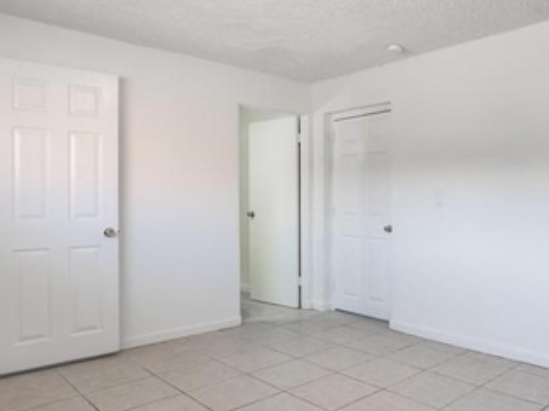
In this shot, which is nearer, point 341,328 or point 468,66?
point 468,66

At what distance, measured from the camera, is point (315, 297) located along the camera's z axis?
5006mm

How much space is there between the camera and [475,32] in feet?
10.4

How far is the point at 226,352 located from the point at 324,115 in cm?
259

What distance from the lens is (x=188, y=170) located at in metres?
4.36

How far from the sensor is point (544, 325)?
2883 mm

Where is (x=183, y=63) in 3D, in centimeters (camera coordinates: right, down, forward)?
(-74, -125, 431)

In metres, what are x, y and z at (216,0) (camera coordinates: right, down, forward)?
(-0.33, -1.30, 3.06)

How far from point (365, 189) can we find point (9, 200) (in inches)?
112

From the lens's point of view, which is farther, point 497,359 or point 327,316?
point 327,316

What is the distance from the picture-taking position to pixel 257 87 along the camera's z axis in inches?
185

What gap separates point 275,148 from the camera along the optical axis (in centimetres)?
534

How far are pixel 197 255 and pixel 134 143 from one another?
3.62 feet

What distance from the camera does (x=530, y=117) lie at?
2957mm

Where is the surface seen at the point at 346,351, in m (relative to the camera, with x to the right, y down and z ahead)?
(0.59, 1.16, 3.56)

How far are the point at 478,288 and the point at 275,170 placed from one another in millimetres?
2762

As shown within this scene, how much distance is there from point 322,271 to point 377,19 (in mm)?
2755

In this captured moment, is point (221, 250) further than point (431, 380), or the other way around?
point (221, 250)

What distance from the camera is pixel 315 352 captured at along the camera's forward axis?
3.58 meters

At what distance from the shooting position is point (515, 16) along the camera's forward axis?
2.83 meters

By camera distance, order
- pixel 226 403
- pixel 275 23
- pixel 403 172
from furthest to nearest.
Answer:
pixel 403 172, pixel 275 23, pixel 226 403

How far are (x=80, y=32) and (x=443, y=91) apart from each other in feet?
9.41

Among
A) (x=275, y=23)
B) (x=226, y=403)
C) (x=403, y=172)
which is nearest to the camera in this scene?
(x=226, y=403)
